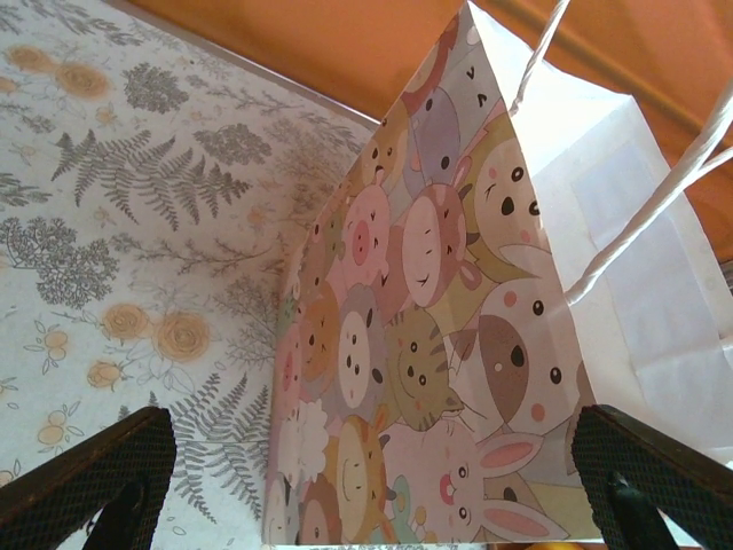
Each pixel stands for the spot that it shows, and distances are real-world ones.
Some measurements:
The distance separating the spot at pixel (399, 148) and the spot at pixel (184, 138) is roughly 27.2 cm.
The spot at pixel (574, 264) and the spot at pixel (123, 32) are 46.6 cm apart.
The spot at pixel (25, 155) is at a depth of 34.0 cm.
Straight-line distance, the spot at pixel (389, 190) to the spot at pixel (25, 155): 30.0 cm.
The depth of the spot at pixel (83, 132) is 37.0 cm.
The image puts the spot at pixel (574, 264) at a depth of 24.6 cm.
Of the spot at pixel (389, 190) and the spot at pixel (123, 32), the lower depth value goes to the spot at pixel (389, 190).
